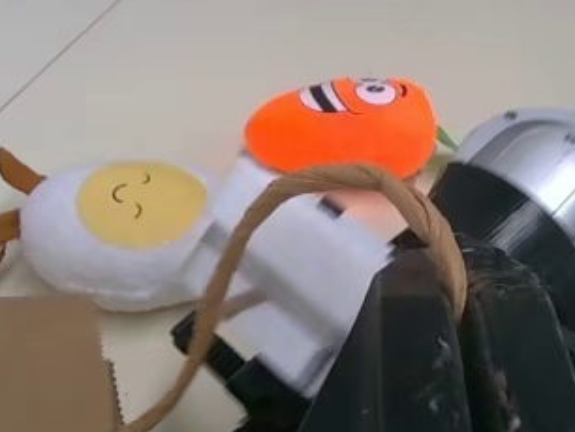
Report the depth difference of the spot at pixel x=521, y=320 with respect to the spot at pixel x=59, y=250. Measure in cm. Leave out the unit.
-21.7
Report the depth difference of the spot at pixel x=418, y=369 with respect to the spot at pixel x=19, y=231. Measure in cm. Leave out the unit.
-23.6
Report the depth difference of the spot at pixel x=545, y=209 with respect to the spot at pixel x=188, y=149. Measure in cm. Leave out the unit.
-19.9
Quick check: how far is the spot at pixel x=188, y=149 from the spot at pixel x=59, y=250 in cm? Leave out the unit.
11.3
